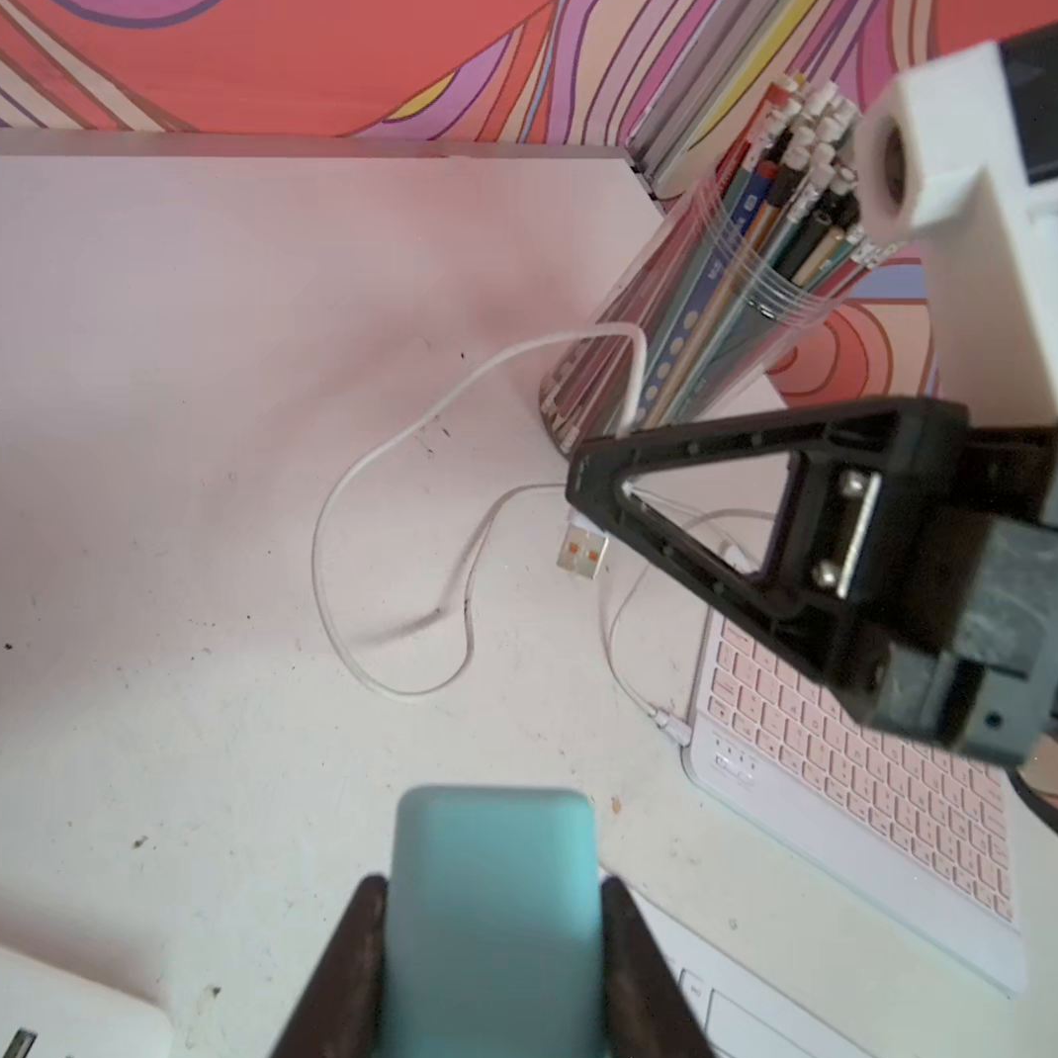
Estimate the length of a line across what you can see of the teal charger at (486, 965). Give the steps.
True span ≈ 2.6 cm
Endpoints: (384, 965), (602, 965)
Span in pixels = 602 − 384 = 218 px
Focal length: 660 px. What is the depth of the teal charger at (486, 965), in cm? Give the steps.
Depth = focal length × true span / span in pixels = 660 × 2.6 / 218 = 7.9 cm
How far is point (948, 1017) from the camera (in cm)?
34.4
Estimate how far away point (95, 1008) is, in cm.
18.4
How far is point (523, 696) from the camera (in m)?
0.31
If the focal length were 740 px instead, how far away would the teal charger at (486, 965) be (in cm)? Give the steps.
Depth = focal length × true span / span in pixels = 740 × 2.6 / 218 = 8.8 cm
